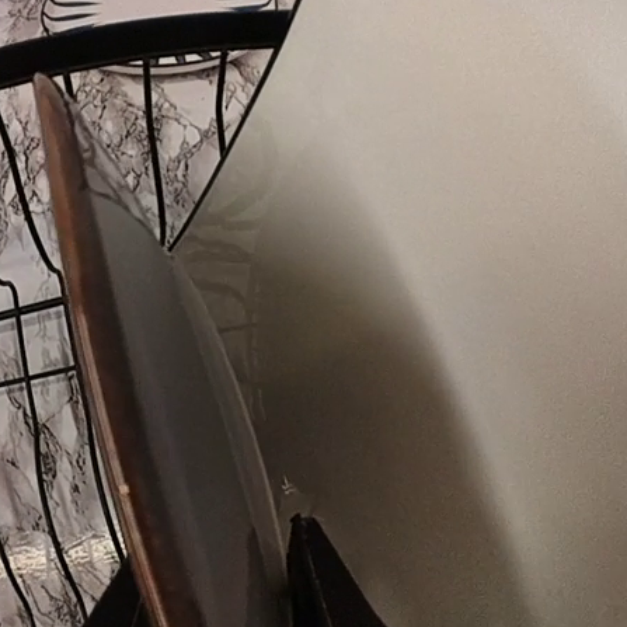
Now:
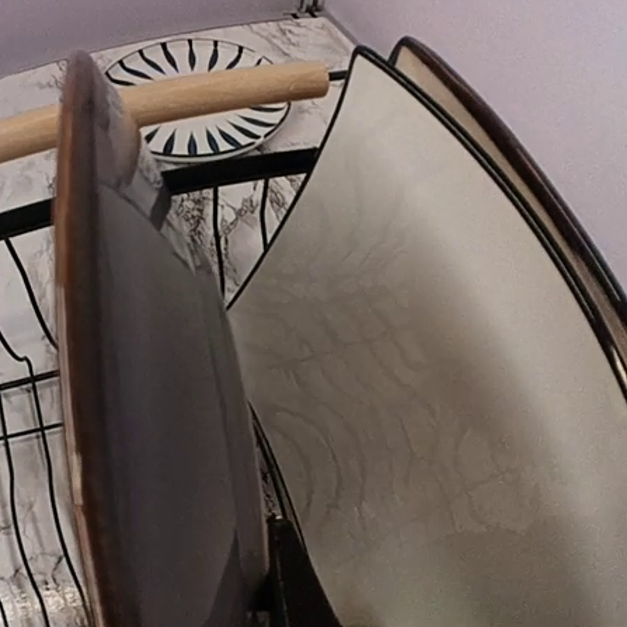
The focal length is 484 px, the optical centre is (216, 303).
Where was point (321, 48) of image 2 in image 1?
out of view
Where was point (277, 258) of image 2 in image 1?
[236, 170]
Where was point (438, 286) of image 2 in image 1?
[519, 197]
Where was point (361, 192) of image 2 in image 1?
[370, 42]
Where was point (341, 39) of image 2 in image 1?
out of view
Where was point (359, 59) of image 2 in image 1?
out of view
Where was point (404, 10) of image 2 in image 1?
out of view
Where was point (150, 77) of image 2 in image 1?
out of view
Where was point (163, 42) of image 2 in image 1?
out of view
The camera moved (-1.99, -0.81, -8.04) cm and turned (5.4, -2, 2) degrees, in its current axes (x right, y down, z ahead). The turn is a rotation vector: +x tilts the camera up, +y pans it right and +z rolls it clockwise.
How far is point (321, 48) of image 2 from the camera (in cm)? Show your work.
Match in image 1: out of view, so can't triangulate
Depth by eye ≈ 53.9 cm
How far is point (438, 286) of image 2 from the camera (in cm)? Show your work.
Match in image 1: (519, 197)
Lens distortion: too large to triangulate
Depth by eye ≈ 15.2 cm
